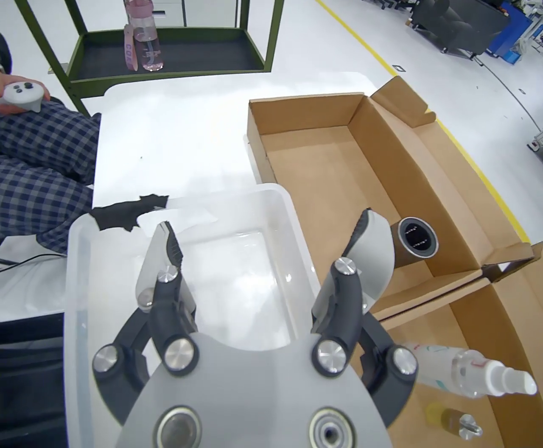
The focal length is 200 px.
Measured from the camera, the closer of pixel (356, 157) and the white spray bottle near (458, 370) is the white spray bottle near (458, 370).
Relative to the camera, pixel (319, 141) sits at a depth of 37.0 centimetres.
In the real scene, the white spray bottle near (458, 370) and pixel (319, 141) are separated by 35.3 centimetres, point to point.
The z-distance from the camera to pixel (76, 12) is 62.1 centimetres.
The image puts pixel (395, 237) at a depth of 22.9 centimetres.
